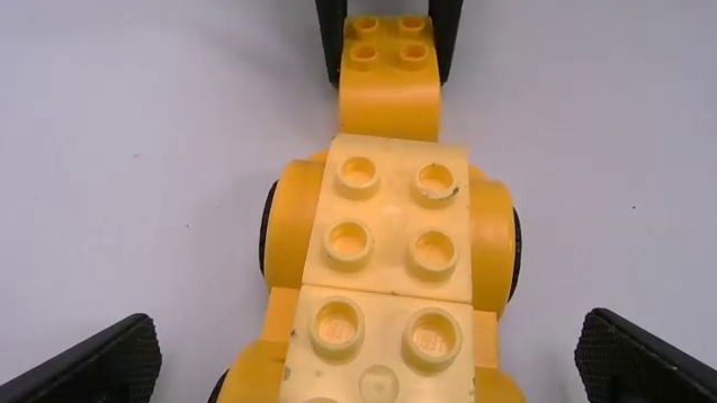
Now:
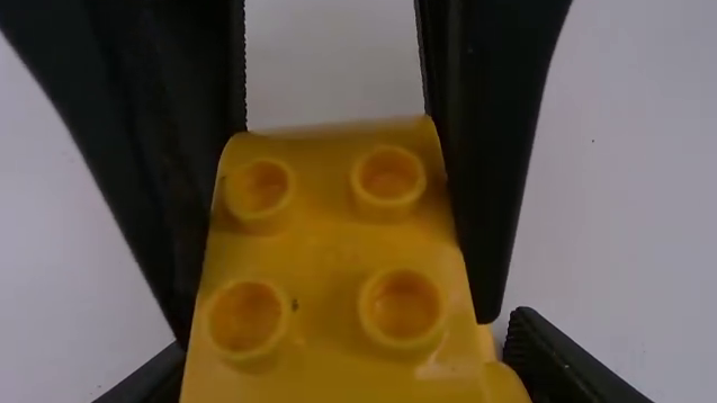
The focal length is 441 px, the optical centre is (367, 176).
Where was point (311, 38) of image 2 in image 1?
hidden
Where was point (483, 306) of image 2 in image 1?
on the gripper
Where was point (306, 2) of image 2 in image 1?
hidden
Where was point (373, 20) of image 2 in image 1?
hidden
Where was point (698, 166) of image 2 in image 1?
out of view
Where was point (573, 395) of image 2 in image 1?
on the gripper
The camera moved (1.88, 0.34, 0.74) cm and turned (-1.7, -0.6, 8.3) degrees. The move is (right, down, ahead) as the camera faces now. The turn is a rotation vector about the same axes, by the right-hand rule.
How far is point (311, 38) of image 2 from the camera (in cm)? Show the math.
In image 1: hidden, so can't triangulate
Depth ≈ 16.6 cm
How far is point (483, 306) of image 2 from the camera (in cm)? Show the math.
In image 1: it moves with the camera, so can't triangulate
Depth ≈ 6.0 cm
